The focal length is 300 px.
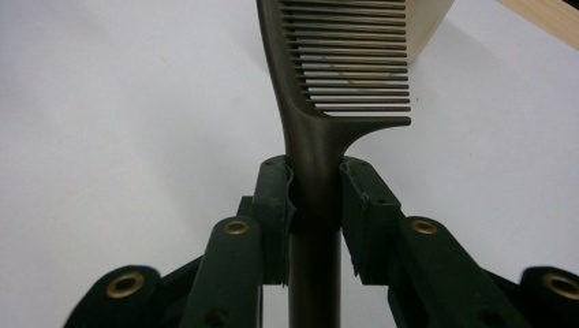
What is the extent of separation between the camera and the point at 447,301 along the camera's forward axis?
1.80 inches

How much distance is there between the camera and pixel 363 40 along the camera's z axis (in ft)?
0.268

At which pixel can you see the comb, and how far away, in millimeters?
[342, 75], 81 millimeters

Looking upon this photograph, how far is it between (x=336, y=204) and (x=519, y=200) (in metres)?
0.208

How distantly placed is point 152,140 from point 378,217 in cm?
20.3

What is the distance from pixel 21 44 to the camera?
10.01 inches

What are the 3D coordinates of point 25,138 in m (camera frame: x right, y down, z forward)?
(-0.198, -0.019, 0.221)

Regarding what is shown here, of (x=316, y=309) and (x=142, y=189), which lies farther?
(x=142, y=189)

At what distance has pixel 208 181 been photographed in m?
0.214

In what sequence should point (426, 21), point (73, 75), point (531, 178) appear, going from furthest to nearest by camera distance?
point (73, 75)
point (531, 178)
point (426, 21)

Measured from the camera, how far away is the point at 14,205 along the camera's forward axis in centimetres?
20.1

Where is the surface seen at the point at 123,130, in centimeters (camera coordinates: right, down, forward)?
(-12.7, -2.5, 22.6)

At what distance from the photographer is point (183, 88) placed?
0.243m

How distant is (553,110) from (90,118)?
37.7 centimetres

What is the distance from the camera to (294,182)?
81 mm

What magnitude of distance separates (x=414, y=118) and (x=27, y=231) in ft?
0.950

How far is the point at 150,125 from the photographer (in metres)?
0.229

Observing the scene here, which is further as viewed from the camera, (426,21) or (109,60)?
(109,60)
